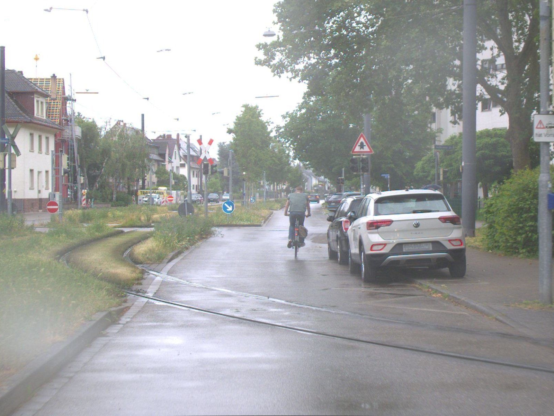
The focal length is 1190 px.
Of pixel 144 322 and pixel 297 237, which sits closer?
pixel 144 322

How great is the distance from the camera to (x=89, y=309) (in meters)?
12.9

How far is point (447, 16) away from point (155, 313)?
85.0ft

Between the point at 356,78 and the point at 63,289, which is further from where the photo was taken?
the point at 356,78

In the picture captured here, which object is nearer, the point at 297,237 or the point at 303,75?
the point at 297,237

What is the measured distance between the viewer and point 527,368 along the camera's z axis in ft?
33.2

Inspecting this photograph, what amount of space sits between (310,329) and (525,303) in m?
3.30

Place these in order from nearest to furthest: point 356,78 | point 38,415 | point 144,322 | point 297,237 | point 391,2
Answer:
point 38,415, point 144,322, point 297,237, point 391,2, point 356,78

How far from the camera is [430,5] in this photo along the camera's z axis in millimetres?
39301

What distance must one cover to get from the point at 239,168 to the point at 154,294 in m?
42.9

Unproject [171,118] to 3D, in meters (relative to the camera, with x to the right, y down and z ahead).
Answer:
(-4.93, -4.15, 55.56)

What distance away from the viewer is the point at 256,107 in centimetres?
6899

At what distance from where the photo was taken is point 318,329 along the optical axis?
13186 mm

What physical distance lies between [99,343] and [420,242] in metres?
9.16

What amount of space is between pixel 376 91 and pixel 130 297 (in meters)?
29.2

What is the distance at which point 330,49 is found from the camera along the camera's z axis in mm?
43126

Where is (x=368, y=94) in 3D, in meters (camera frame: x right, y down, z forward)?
(3.31, -4.06, 42.90)

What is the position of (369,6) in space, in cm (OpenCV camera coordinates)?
(316, -682, 4052)

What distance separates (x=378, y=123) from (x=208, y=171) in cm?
1517

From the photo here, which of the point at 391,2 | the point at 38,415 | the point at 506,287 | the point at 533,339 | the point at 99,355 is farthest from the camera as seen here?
the point at 391,2

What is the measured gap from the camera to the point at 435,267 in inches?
800

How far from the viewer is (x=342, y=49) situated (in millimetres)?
46591

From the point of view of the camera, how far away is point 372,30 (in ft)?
151
